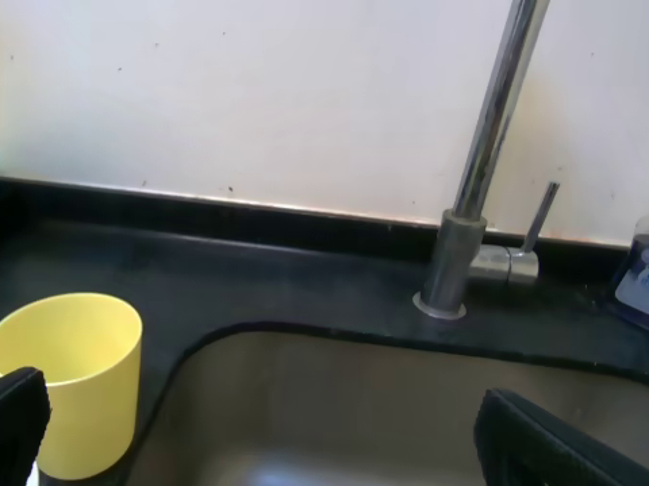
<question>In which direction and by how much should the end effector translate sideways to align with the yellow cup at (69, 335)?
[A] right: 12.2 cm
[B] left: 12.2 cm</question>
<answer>B</answer>
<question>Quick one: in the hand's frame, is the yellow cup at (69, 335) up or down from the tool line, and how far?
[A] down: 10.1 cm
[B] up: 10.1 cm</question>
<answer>A</answer>
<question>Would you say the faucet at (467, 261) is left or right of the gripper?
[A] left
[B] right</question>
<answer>B</answer>
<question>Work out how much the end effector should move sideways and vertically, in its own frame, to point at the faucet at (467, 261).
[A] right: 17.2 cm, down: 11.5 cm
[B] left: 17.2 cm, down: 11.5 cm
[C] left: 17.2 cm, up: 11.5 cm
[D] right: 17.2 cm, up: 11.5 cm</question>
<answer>A</answer>
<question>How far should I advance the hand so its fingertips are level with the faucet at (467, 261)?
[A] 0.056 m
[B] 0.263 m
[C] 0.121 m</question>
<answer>B</answer>
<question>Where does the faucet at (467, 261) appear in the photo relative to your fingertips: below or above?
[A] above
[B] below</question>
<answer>A</answer>
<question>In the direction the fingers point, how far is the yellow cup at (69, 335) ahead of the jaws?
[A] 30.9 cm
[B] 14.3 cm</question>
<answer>B</answer>
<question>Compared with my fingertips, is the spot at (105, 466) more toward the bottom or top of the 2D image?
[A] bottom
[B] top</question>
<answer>A</answer>
